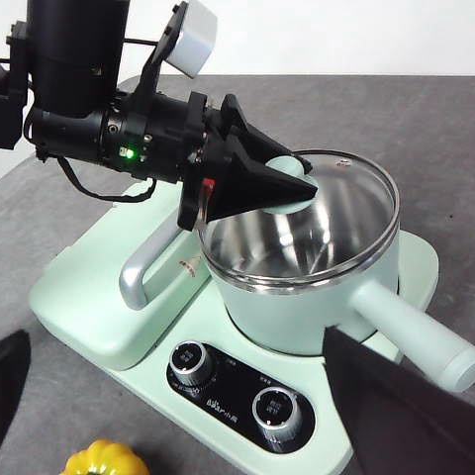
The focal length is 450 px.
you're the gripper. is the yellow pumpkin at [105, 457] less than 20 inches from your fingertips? Yes
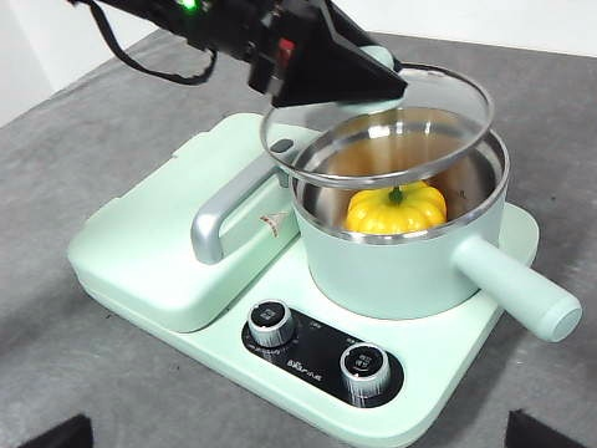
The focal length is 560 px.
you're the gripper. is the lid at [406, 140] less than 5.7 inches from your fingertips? No
